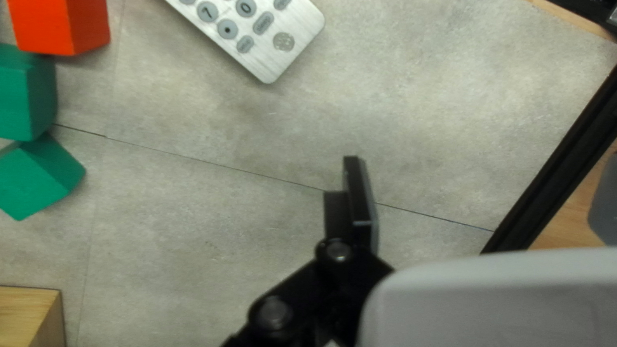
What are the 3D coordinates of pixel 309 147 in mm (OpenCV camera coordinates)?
(1, -17, 277)

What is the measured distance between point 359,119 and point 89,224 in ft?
0.651

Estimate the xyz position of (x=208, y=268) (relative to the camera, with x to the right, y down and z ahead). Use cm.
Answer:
(-7.7, 7.3, 32.9)

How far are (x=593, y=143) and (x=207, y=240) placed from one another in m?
0.279

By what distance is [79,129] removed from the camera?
0.848 feet

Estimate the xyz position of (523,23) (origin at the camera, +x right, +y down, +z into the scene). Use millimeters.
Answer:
(127, -89, 238)

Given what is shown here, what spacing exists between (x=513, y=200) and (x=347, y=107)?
0.515 feet

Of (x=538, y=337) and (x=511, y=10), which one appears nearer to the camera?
(x=538, y=337)

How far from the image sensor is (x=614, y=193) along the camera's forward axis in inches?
5.33

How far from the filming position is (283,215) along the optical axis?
0.307 metres

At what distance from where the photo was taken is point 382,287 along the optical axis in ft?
0.266

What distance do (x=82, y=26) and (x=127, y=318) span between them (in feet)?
0.795

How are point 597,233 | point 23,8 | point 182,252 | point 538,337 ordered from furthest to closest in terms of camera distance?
point 182,252 → point 23,8 → point 597,233 → point 538,337

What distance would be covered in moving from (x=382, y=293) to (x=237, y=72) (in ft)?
0.636

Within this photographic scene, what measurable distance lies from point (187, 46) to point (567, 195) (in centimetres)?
27.6

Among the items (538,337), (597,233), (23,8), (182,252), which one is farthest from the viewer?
(182,252)

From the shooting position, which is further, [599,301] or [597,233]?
[597,233]

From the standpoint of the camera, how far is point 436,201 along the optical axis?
310 mm

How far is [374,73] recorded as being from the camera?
251 millimetres

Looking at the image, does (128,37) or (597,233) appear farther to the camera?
(128,37)

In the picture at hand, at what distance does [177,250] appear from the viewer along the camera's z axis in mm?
317

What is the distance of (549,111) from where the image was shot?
0.273 metres

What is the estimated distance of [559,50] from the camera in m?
0.249
